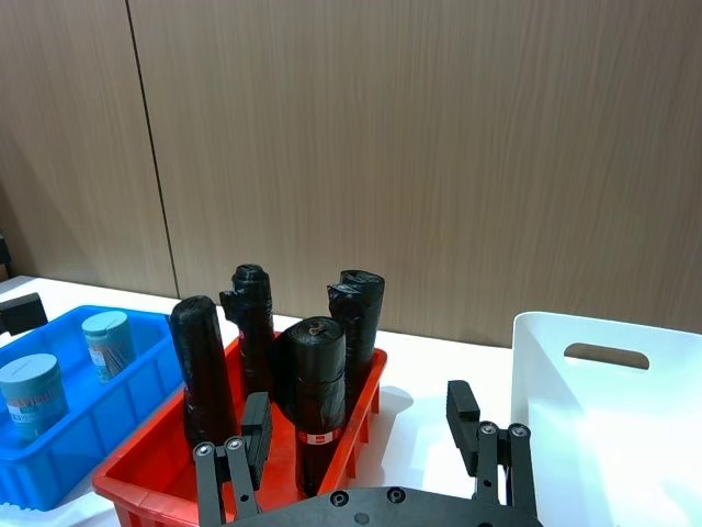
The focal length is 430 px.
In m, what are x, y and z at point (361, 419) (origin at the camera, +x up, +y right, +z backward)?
(-0.139, 0.011, -0.384)

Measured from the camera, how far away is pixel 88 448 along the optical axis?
0.403 metres

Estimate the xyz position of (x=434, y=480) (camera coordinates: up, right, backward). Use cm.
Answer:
(-20.4, 8.1, -40.5)

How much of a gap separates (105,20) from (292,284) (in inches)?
18.61

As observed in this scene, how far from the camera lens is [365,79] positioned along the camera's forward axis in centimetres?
54.3

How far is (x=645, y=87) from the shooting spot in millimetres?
458

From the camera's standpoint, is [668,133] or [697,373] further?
[668,133]

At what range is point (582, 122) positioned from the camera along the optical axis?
1.599 feet

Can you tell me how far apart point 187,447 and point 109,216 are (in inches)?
19.77

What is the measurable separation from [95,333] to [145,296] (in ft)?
0.973

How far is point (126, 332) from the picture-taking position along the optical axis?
1.718 feet

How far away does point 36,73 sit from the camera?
0.689 metres

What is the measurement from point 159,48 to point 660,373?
0.746m

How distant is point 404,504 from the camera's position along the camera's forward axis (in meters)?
0.102

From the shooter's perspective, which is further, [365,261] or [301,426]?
[365,261]

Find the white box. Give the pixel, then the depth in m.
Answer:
(615, 416), 0.461 m

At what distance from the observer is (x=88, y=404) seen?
1.305 ft
